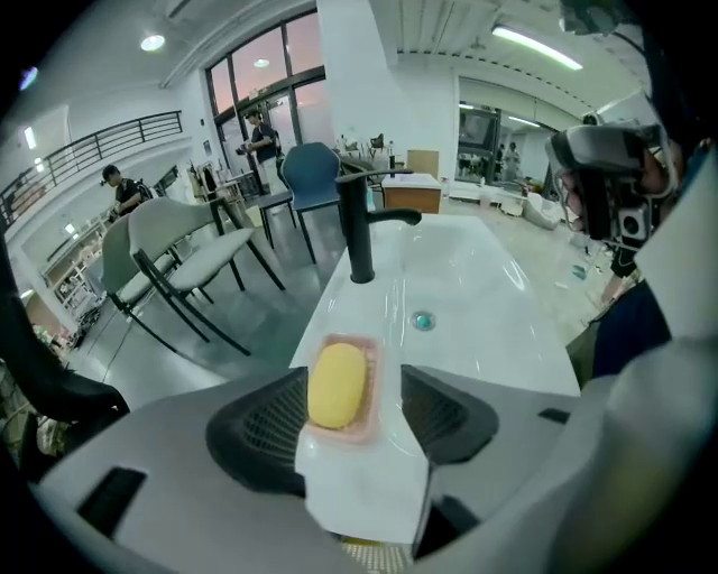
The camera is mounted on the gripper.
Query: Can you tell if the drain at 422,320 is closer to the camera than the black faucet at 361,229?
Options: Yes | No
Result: No
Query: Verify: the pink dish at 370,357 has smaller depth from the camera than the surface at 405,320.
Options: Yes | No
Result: Yes
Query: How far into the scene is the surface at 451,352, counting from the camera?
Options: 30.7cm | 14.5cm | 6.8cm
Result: 30.7cm
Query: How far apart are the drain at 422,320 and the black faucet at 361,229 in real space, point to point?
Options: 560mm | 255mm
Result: 255mm
